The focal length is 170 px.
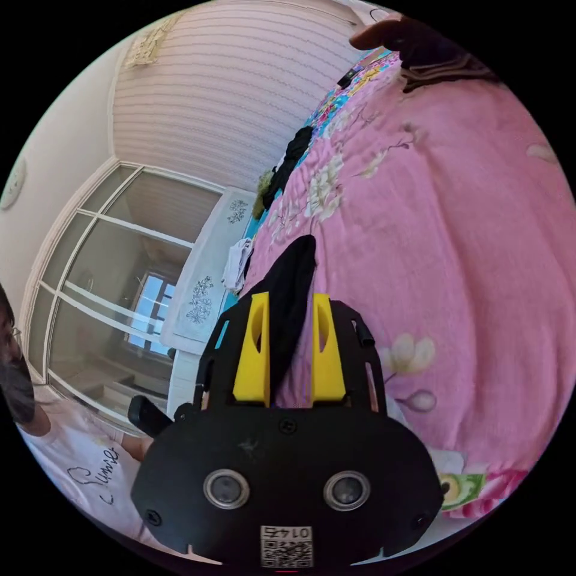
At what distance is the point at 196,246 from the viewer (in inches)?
56.64

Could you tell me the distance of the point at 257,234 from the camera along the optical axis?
2.901 feet

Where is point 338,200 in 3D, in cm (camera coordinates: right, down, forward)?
(7.1, -13.7, 22.0)

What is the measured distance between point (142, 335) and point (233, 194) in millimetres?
1803

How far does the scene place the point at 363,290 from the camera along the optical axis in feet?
0.47

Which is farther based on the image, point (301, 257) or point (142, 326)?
point (142, 326)

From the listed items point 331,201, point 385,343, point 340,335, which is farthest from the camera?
point 331,201

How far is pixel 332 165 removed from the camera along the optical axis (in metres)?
0.29

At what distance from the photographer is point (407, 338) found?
9.3cm

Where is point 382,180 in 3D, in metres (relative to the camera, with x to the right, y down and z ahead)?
(0.104, -0.127, 0.146)

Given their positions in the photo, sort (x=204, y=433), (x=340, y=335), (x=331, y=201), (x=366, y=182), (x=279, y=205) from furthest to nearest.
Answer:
(x=279, y=205), (x=331, y=201), (x=366, y=182), (x=340, y=335), (x=204, y=433)

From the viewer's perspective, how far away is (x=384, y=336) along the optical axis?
109 mm

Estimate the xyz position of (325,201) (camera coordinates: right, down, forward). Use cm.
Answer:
(6.6, -16.8, 27.8)

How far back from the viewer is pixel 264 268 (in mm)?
552

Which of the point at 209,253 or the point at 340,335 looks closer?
the point at 340,335

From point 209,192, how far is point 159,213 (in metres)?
0.70

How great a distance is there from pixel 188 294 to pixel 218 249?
51.1 centimetres

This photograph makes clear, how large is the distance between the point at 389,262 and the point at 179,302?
1.51 m

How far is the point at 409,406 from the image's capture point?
0.07m

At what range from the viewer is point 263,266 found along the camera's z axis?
57.7 centimetres

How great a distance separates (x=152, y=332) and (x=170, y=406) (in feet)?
2.24

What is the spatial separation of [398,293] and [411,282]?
0.01m

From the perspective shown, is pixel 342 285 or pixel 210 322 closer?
pixel 342 285
